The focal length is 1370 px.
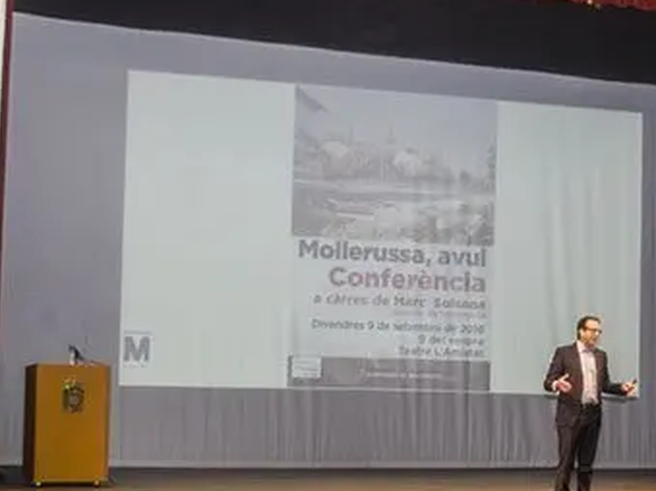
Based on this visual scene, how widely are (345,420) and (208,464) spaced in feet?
4.07

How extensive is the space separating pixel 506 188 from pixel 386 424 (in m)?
2.36

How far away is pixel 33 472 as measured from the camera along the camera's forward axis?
28.4ft

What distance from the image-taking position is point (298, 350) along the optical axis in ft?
37.6

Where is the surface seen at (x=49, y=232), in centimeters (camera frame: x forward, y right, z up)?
(1110, -221, 9)

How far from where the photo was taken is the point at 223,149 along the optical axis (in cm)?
1139

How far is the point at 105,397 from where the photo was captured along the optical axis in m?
8.93

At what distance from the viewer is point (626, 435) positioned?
12.7m

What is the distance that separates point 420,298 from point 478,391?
1.06 meters

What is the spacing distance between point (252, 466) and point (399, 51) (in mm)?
3785

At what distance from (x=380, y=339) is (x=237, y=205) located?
1.64m

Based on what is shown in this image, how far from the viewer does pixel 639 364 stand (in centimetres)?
1269

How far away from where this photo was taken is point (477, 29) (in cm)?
1214

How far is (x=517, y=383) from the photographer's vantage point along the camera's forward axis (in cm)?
1212

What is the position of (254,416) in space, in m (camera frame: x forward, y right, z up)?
(11.52, -0.62, -1.44)

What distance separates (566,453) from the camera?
863 cm

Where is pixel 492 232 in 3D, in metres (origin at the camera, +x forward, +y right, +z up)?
(12.09, 1.45, 0.11)

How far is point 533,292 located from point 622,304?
99 cm
